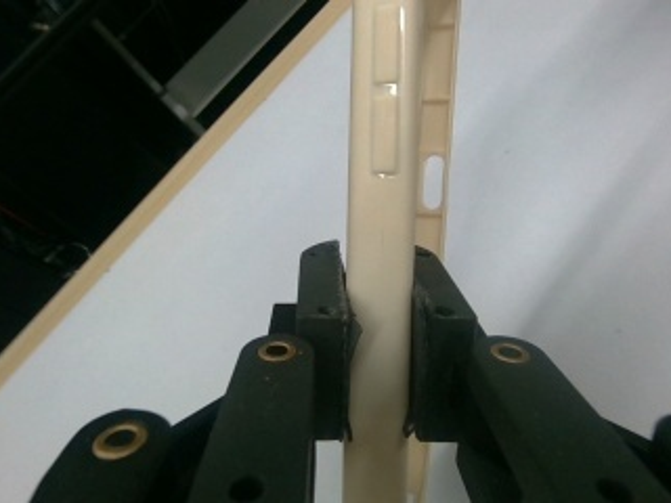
**How far from the camera would you say the case seen at (403,158) is? Roughly is fine.**
roughly 80 millimetres

**quick q: the spot at pixel (651,374) under 200 millimetres from the cam?**
yes

**Could you estimate how far the spot at pixel (523,133) is from the camera? Roughly is fine.**
roughly 233 millimetres

**For this photo, is the spot at pixel (416,378) or the spot at pixel (451,185) closer to the camera?**
the spot at pixel (416,378)

**distance from camera to the spot at pixel (202,319)? Roughly is fine.**
roughly 282 millimetres

**The spot at pixel (493,399) — depth? Roughly is fine.**
roughly 64 millimetres

**How far would I have to move to get from the case seen at (403,158) to the spot at pixel (451,185) in a straight line? Roughly is fine.**
roughly 167 millimetres

